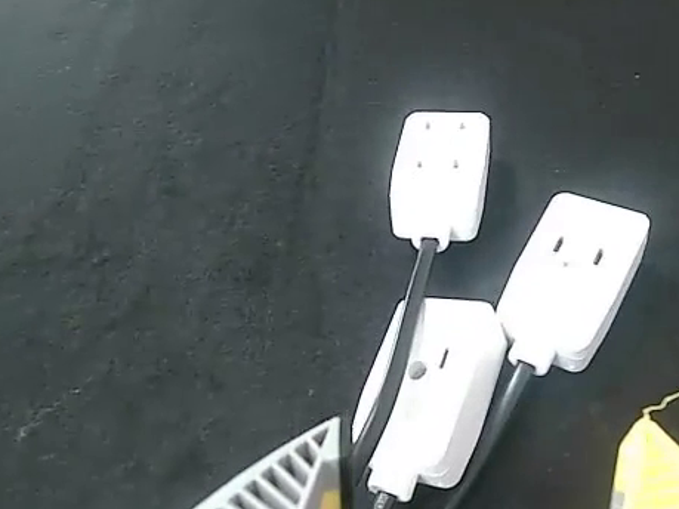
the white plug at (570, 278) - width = 1 inch
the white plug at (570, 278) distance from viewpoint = 7 inches
